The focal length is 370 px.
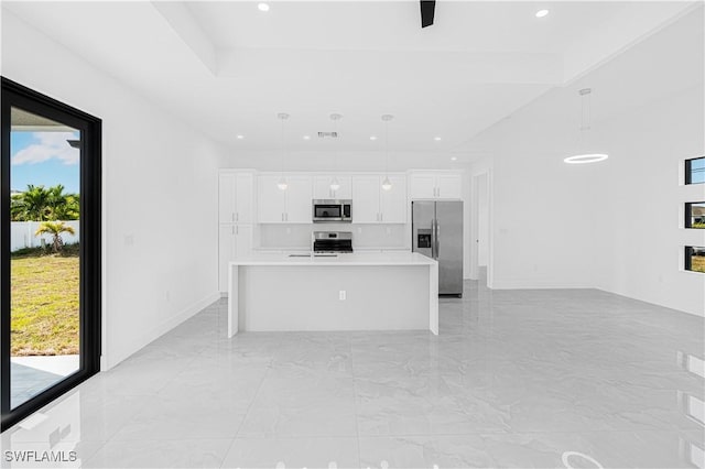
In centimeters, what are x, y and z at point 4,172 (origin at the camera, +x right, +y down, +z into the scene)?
(-226, -41, 239)

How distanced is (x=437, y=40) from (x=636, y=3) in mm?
1589

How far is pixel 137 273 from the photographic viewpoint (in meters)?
3.90

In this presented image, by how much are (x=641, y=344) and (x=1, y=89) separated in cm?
610

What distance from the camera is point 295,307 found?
4711mm

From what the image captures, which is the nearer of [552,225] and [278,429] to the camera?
[278,429]

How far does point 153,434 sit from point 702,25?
5.13 metres

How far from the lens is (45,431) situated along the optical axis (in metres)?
2.38

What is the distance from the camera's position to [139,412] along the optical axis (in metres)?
2.59

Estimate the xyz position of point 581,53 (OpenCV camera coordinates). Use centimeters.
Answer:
(226, -179, 363)

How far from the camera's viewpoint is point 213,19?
311 cm

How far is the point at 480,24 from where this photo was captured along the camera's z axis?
3.22 metres

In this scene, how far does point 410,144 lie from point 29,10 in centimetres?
541

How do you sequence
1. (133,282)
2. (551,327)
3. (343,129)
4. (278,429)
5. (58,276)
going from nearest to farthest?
(278,429)
(58,276)
(133,282)
(551,327)
(343,129)

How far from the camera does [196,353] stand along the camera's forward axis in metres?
3.79

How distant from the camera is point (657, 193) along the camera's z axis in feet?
19.1

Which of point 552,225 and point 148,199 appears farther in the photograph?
point 552,225

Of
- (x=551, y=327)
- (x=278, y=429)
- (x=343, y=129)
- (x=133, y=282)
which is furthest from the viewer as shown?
(x=343, y=129)

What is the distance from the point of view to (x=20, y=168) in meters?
2.59

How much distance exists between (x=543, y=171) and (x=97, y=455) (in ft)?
26.6

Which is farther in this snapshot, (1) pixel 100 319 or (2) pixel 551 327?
(2) pixel 551 327

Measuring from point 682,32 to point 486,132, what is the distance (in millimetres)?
3730

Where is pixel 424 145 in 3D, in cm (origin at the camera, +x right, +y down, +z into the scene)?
(135, -166, 686)
